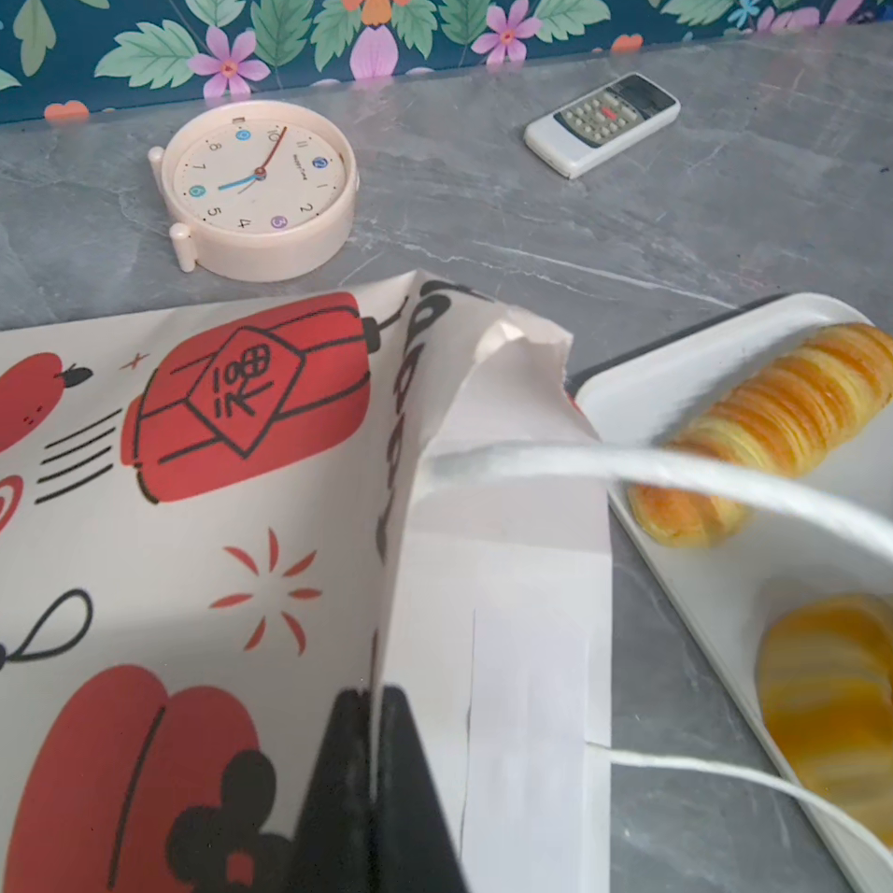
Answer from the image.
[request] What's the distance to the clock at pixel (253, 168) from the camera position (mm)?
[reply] About 406 millimeters.
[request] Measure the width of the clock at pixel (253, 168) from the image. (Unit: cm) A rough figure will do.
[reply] About 12 centimeters.
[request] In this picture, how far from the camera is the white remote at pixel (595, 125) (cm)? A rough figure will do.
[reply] About 48 centimeters.
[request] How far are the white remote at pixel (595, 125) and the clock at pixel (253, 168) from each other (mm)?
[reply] About 262 millimeters.
